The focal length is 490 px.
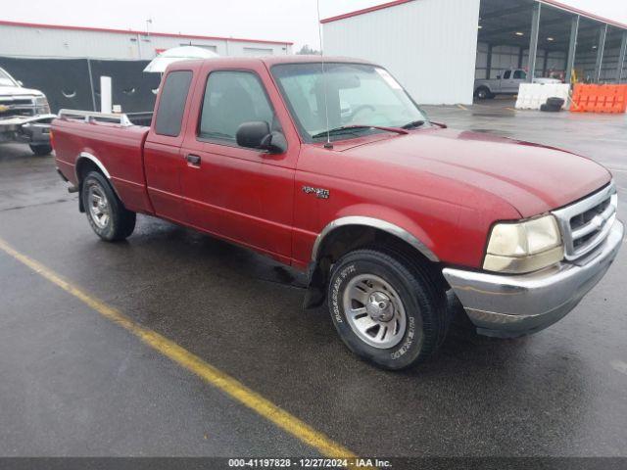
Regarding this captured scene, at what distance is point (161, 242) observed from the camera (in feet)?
18.5

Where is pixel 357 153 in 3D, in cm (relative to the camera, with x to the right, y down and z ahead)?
(28, -52, 311)

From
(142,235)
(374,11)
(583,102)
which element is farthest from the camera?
(374,11)

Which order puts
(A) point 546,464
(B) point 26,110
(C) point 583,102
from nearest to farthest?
1. (A) point 546,464
2. (B) point 26,110
3. (C) point 583,102

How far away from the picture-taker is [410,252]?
289 cm

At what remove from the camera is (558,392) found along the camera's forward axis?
2.87 m

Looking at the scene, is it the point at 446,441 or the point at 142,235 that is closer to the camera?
the point at 446,441

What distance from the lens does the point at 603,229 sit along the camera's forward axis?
302 centimetres

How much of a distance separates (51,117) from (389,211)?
1109 centimetres

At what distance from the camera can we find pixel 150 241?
5648mm

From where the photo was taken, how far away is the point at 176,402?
111 inches

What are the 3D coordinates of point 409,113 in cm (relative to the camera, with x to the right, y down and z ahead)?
(82, -103, 413)

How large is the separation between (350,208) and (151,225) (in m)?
4.03

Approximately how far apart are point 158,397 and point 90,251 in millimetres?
2995

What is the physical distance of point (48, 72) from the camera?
16516 mm

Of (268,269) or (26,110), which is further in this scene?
(26,110)

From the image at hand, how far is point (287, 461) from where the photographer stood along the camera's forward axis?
93.7 inches

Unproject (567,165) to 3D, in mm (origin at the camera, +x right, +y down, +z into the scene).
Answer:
(1598, -434, 3066)

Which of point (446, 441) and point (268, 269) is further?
point (268, 269)

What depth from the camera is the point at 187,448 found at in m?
2.46

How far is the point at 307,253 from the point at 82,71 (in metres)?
17.2

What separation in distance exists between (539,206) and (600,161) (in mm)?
8832

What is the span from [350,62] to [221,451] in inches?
127
